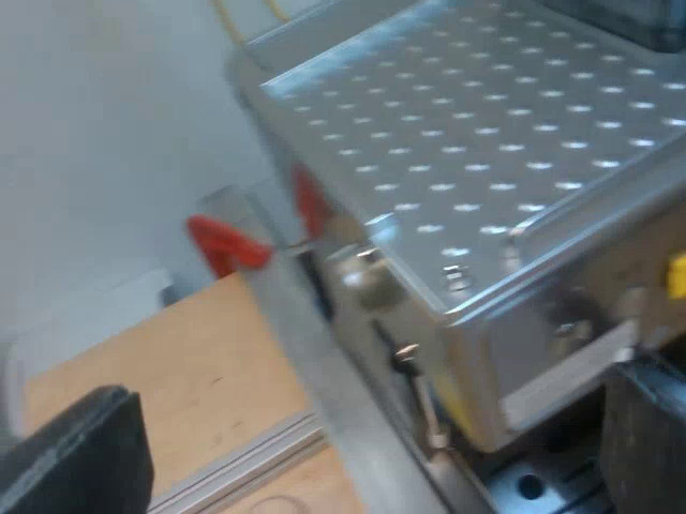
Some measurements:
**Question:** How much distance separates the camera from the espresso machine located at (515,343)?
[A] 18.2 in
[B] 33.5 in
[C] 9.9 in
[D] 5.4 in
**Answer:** C

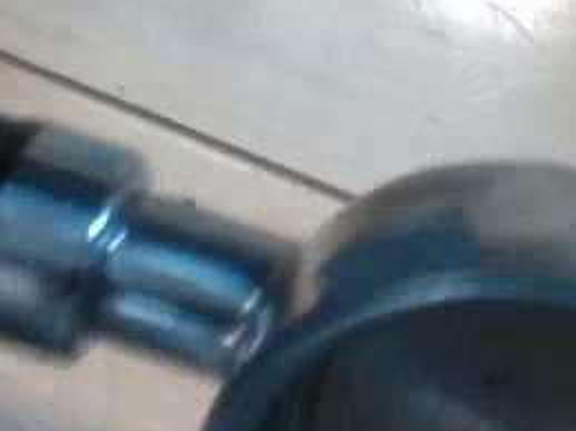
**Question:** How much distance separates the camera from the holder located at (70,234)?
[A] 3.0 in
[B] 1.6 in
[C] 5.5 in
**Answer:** C

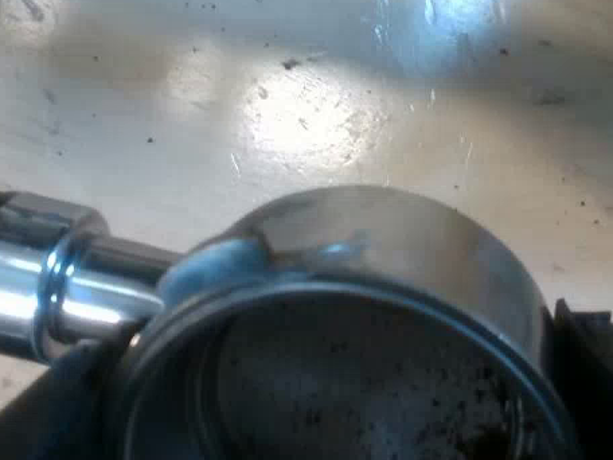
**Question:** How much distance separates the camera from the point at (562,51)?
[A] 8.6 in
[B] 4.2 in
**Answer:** A

